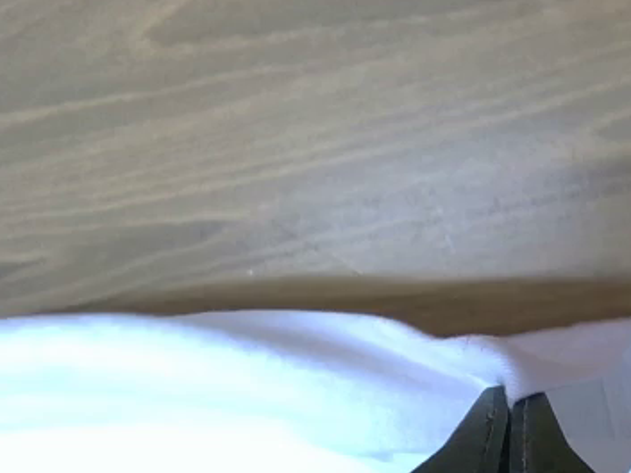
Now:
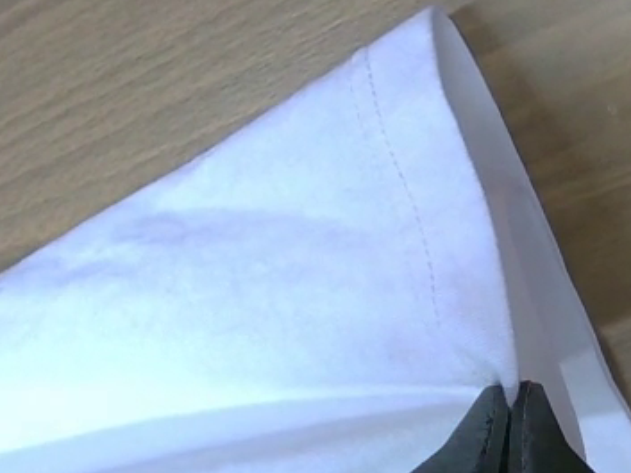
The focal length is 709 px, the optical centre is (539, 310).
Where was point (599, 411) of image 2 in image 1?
out of view
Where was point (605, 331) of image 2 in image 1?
out of view
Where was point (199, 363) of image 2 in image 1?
out of view
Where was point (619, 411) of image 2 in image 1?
out of view
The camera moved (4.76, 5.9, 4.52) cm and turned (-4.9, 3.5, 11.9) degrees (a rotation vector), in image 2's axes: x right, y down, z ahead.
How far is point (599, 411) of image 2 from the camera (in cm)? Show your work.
Match in image 1: out of view, so can't triangulate
Depth ≈ 20.6 cm
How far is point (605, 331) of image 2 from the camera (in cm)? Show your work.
Match in image 1: out of view, so can't triangulate
Depth ≈ 20.1 cm
